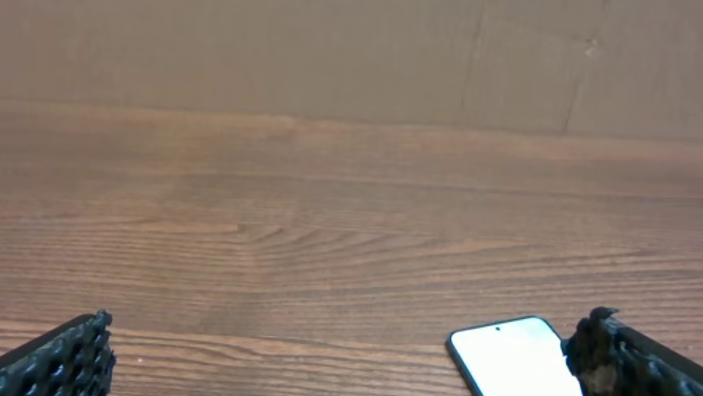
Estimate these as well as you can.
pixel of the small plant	not in the image
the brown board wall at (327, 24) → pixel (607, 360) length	537 mm
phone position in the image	(516, 364)
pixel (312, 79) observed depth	590 mm
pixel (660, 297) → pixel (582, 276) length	56 mm
